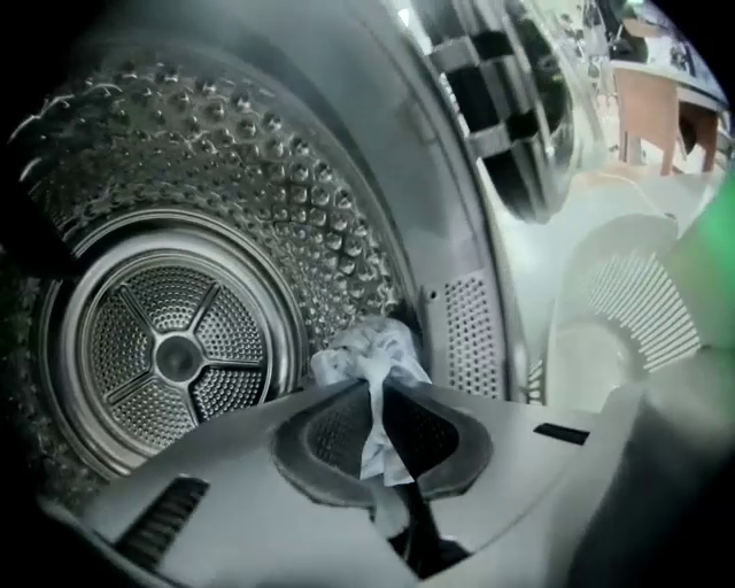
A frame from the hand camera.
Operator: Compare the depth of the point at (x=253, y=381) and the point at (x=295, y=199); which is closer to the camera?
Robot: Pretty sure it's the point at (x=295, y=199).
Operator: Find the depth of the point at (x=238, y=252). No need to be exact.
Robot: Its depth is about 335 millimetres.
Operator: Quick one: the point at (x=461, y=338) or the point at (x=385, y=279), which is farther out from the camera?
Robot: The point at (x=385, y=279) is more distant.
